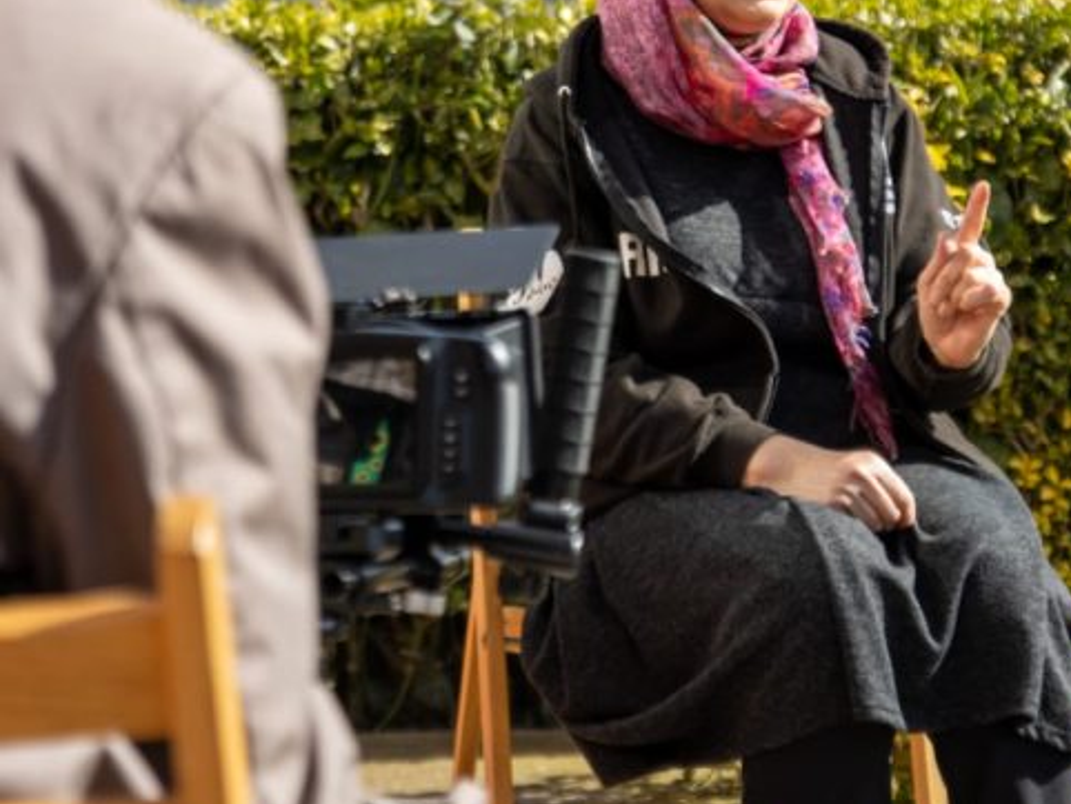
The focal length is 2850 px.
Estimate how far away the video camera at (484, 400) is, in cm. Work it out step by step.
Endpoints: (440, 230), (440, 609)
True size ≈ 30.1 cm
Size in pixels = 609 − 230 = 379 px
Distance from the camera = focal length × true size ÷ size in pixels = 2850 × 30.1 ÷ 379 = 226.3 cm
